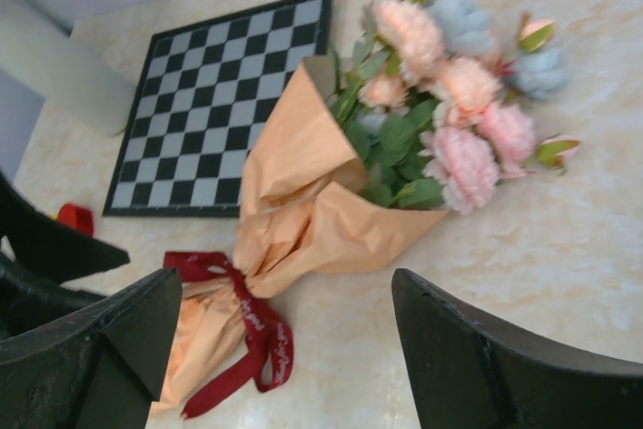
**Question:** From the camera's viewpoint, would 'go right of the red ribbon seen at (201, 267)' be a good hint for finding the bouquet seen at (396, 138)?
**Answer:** yes

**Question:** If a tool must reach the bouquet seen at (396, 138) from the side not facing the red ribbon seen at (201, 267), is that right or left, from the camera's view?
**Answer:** right

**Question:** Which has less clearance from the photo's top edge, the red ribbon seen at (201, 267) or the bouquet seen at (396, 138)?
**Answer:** the bouquet

